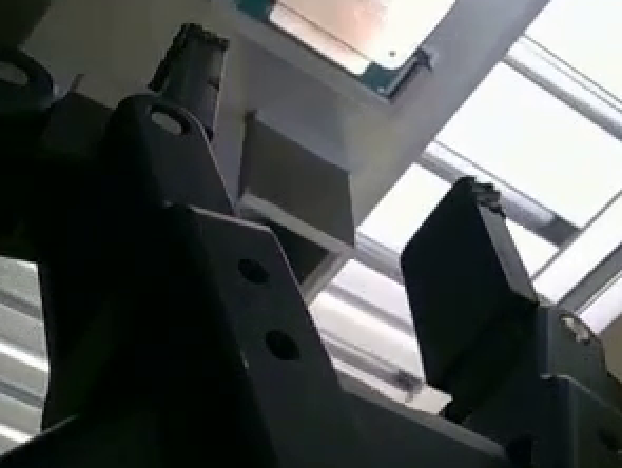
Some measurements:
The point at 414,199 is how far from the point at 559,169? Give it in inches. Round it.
2 inches.

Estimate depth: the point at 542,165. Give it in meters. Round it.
0.25 meters.

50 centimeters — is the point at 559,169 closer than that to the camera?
Yes.

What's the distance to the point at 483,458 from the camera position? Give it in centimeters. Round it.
9 centimeters.

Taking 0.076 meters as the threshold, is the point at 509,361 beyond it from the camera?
Yes.

